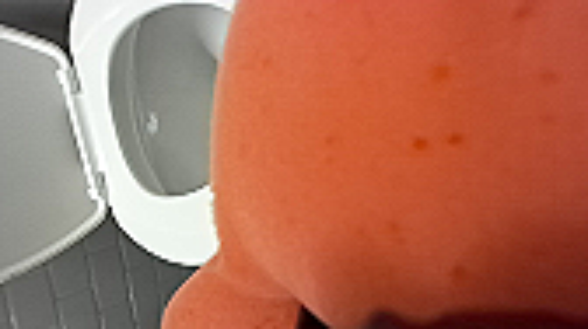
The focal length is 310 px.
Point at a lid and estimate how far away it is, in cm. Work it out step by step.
Location: (50, 204)
Edge pixels: (52, 47), (52, 253)
Apparent span = 253 − 47 = 206 px
Physical span ≈ 31.2 cm
Distance = focal length × physical span ÷ apparent span = 310 × 31.2 ÷ 206 = 47.0 cm
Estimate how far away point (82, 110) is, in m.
0.47
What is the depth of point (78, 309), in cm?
73.9
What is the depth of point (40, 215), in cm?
45.1
